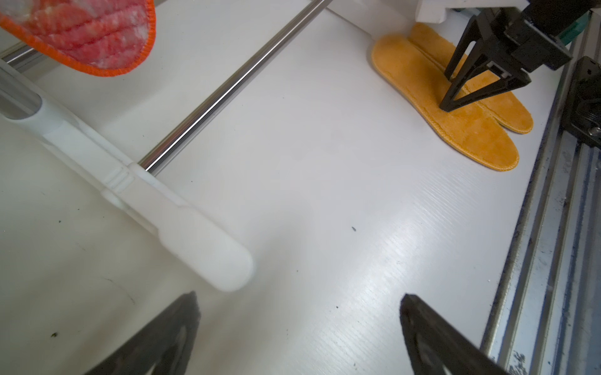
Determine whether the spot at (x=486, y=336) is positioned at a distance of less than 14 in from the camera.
yes
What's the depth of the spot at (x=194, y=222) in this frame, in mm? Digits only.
151
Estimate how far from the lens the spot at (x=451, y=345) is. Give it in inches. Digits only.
2.6
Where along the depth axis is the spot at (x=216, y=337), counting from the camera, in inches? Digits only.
6.6
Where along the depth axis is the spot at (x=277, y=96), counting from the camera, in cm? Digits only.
25.5
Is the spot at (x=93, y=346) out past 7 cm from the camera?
yes
